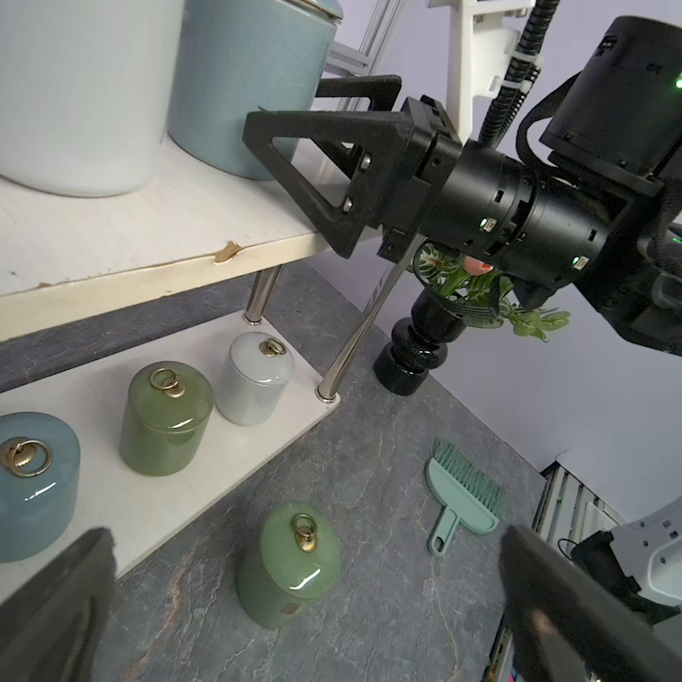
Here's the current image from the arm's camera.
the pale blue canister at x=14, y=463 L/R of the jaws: left
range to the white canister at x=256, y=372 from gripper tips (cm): 31.7
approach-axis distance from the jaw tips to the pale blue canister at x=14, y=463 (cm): 13.0
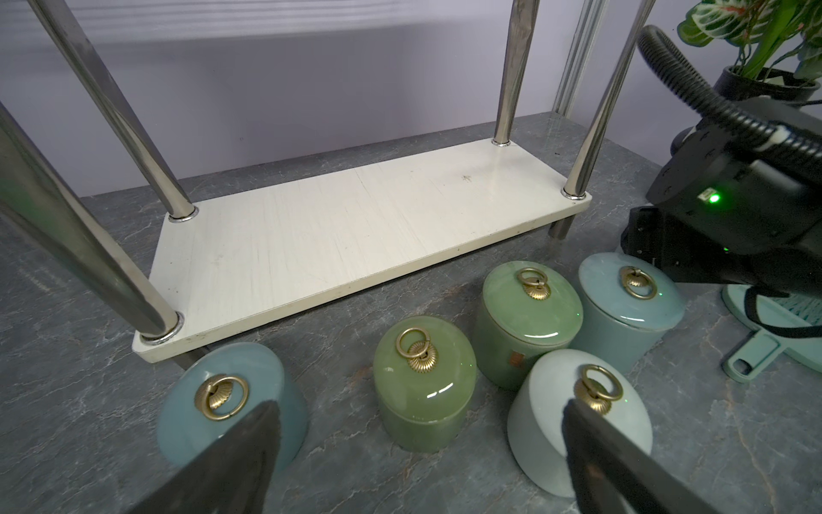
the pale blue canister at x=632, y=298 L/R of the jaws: right
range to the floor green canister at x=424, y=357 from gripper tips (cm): 10.4
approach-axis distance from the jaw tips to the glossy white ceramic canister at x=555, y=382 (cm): 7.5
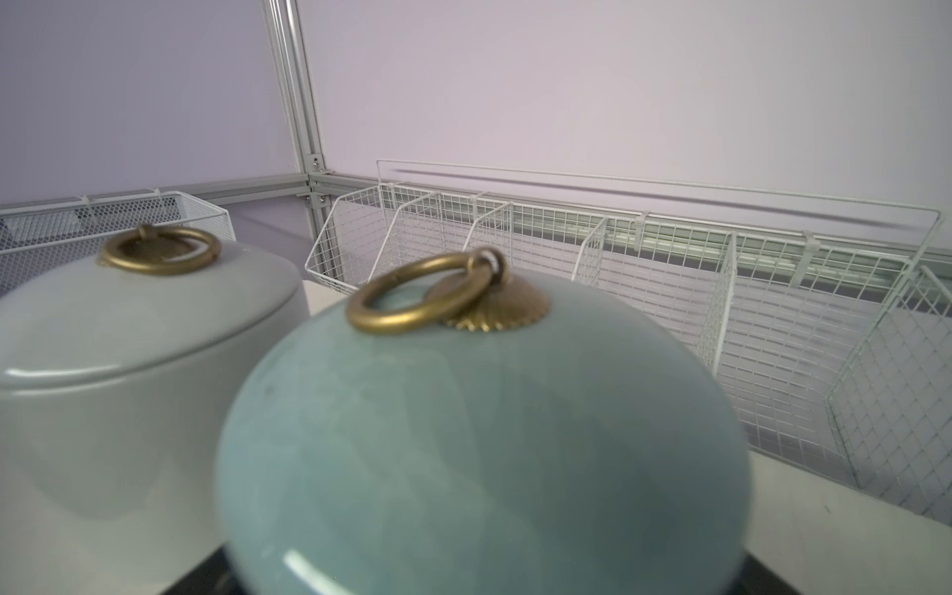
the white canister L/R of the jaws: left
